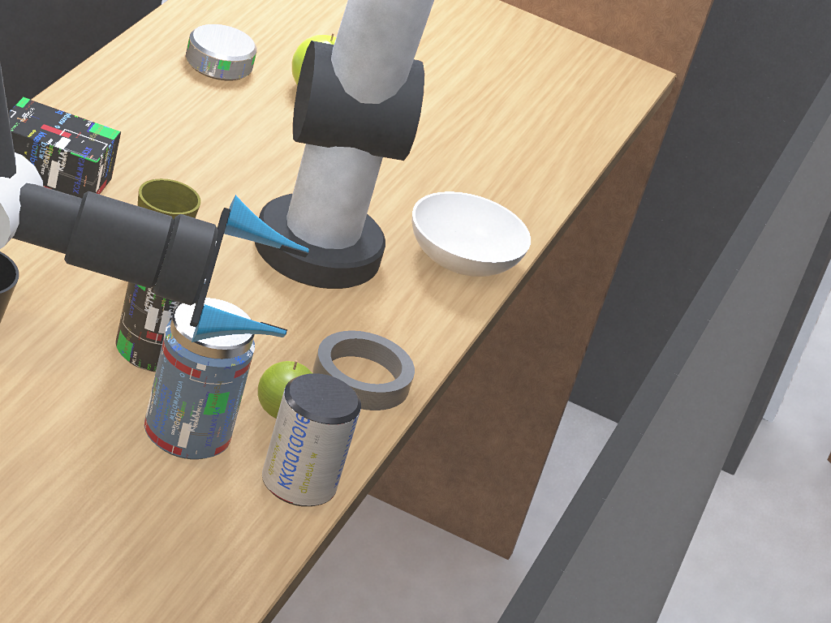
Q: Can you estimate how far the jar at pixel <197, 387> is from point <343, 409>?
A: It comes to 0.14 meters.
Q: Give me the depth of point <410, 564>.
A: Close to 3.50 meters.
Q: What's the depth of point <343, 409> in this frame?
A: 2.08 meters.
